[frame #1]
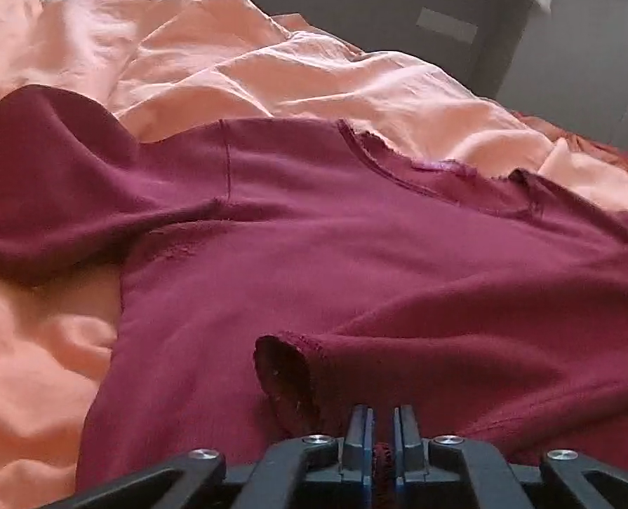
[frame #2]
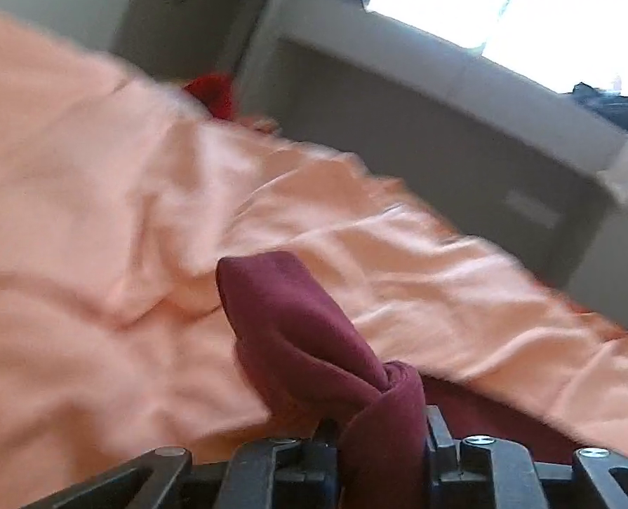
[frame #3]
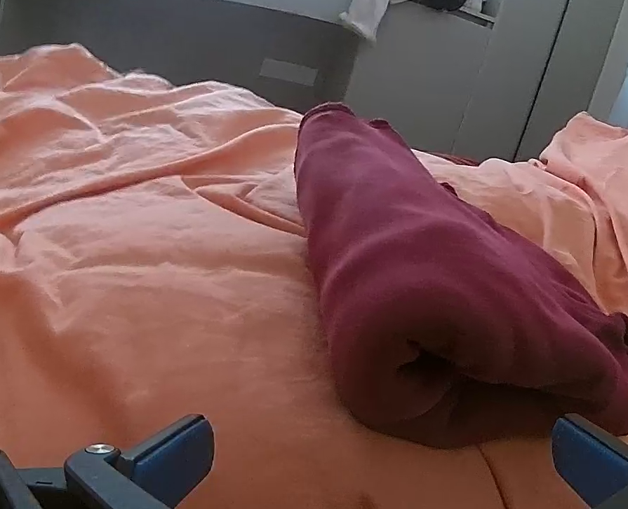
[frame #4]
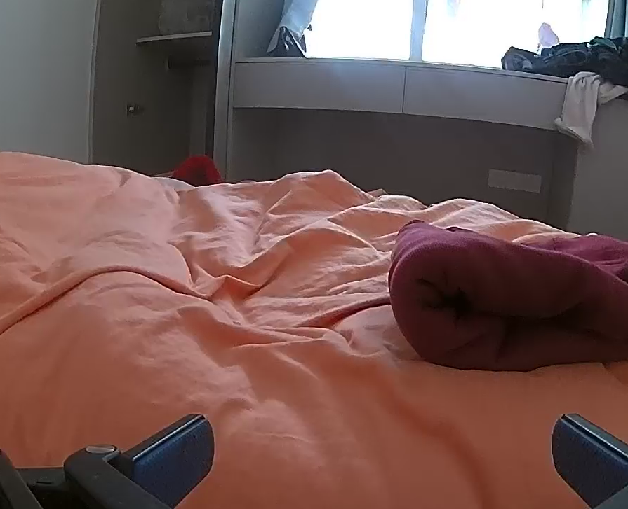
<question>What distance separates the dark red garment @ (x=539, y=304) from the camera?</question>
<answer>291 millimetres</answer>
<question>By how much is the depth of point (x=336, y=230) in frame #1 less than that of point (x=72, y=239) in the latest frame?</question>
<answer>300 millimetres</answer>
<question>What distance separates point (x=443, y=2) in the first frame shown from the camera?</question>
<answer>1971 millimetres</answer>
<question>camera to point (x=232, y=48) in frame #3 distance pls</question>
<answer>2207 millimetres</answer>
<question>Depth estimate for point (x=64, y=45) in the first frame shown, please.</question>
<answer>526 millimetres</answer>
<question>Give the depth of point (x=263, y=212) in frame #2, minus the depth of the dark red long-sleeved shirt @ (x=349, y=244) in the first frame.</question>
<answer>326 millimetres</answer>
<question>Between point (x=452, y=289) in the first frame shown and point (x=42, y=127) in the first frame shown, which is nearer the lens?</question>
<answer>point (x=452, y=289) in the first frame shown</answer>
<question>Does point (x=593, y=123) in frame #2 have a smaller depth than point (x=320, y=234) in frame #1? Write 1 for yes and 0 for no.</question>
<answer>0</answer>
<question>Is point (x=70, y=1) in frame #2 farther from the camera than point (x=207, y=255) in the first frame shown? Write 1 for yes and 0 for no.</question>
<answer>1</answer>
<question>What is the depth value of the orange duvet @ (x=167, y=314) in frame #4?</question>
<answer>345 millimetres</answer>
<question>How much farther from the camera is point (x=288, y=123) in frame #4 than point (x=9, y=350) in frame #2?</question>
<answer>2291 millimetres</answer>
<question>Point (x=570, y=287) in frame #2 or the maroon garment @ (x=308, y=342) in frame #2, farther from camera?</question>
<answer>point (x=570, y=287) in frame #2</answer>
